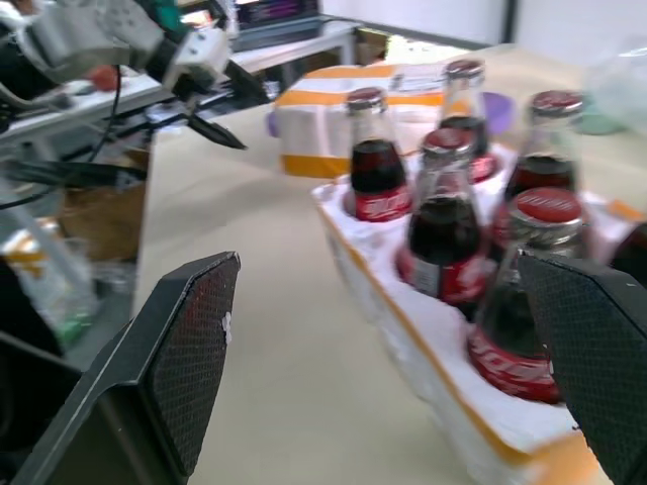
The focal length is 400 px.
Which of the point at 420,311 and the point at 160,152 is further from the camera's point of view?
the point at 160,152

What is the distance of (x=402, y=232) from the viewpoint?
0.288m

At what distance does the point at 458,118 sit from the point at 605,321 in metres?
0.283

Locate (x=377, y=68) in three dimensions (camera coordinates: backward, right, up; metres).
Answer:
(-0.565, 0.083, 0.248)

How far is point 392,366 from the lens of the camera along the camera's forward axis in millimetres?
300

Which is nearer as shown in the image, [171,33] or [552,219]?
[552,219]

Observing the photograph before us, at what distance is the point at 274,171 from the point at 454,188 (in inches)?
15.96

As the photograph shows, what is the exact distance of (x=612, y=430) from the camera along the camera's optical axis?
68 mm

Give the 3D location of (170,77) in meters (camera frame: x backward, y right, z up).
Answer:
(-0.427, -0.160, 0.178)

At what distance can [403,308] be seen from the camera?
0.744ft

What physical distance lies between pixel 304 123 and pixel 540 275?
0.435 meters

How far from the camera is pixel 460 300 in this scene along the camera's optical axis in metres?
0.229

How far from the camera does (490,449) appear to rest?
178mm

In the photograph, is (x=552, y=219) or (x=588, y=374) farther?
(x=552, y=219)

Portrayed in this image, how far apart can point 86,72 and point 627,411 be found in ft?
1.604

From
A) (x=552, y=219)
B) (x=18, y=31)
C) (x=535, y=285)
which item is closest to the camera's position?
(x=535, y=285)

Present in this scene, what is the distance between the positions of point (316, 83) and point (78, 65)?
0.287 metres

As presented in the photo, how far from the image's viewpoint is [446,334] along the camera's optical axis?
0.691ft

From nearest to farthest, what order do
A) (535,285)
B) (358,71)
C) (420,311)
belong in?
(535,285) → (420,311) → (358,71)

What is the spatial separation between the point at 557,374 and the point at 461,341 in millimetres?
127

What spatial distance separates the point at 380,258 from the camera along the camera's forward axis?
26.7 cm

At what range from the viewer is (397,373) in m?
0.295

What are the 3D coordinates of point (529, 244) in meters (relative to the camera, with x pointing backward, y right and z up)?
(-0.165, 0.087, -0.001)
